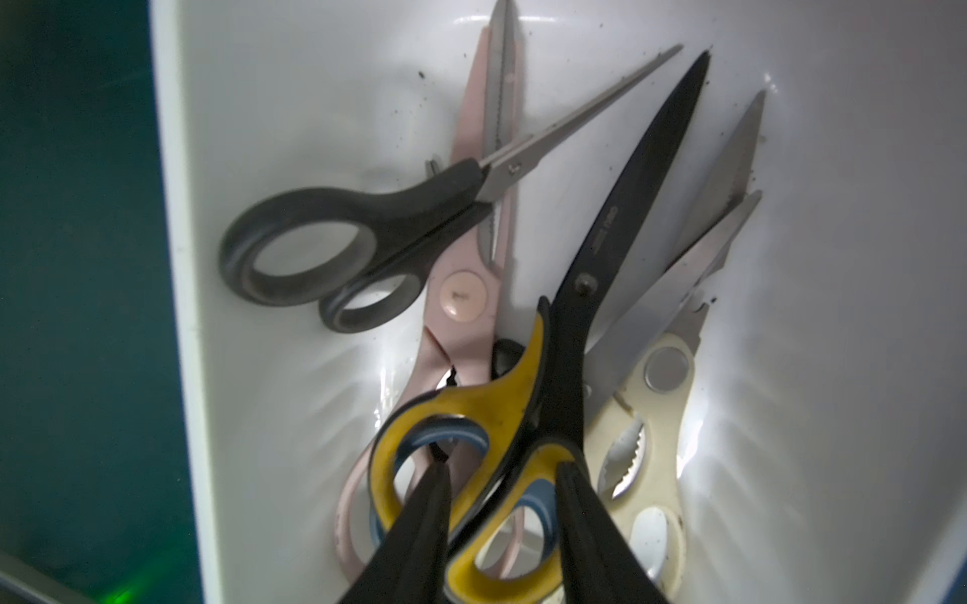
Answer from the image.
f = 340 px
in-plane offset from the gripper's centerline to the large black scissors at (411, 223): 2.1 cm left and 6.4 cm up.
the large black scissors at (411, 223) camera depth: 9.1 cm.
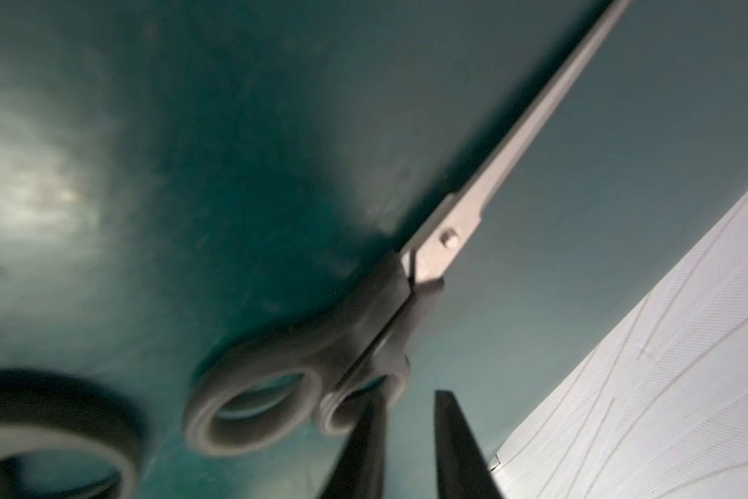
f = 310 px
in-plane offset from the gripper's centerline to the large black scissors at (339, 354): 1.5 cm left and 2.7 cm up.
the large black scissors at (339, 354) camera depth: 8.1 cm.
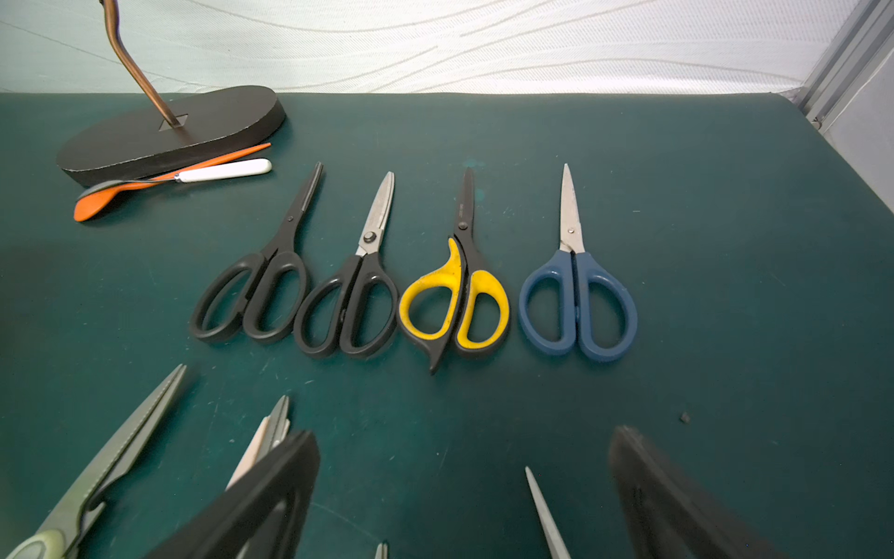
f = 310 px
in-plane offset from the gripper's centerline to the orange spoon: 33.8 cm left and 1.3 cm up.
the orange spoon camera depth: 29.2 cm.
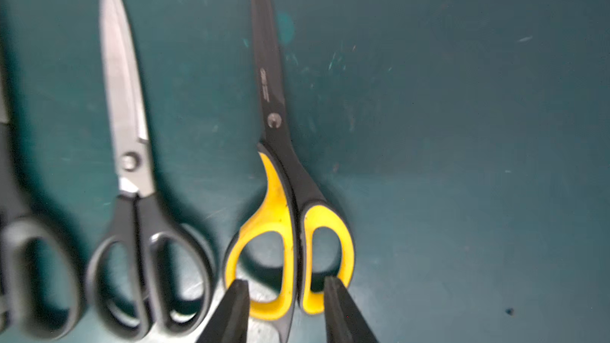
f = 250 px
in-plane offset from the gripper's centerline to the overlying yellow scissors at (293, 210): 1.0 cm right and 0.7 cm up.
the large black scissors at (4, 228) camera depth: 13.2 cm.
